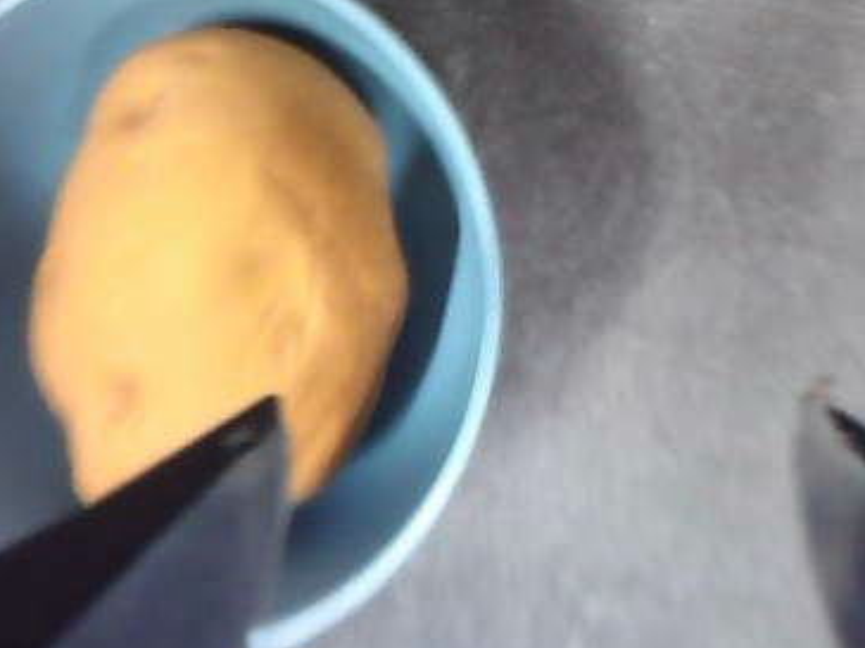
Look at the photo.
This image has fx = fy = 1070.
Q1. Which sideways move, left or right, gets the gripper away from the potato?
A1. Right

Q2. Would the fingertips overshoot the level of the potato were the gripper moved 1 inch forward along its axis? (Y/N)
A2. N

